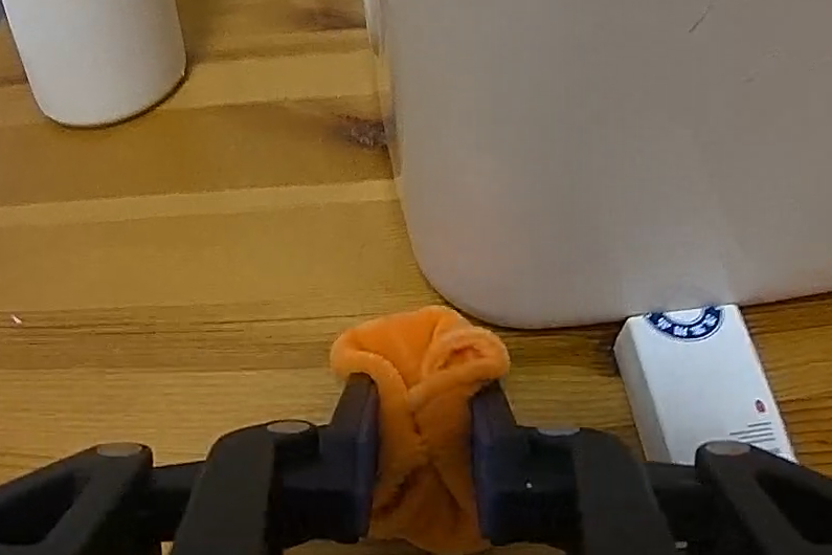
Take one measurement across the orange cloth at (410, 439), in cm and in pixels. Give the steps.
Actual size ≈ 4.7 cm
Edge pixels: (398, 541), (426, 306)
Apparent size = √((426 − 398)² + (541 − 306)²) = 237 px
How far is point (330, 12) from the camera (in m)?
0.336
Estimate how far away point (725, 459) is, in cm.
9.2
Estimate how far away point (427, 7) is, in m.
0.137
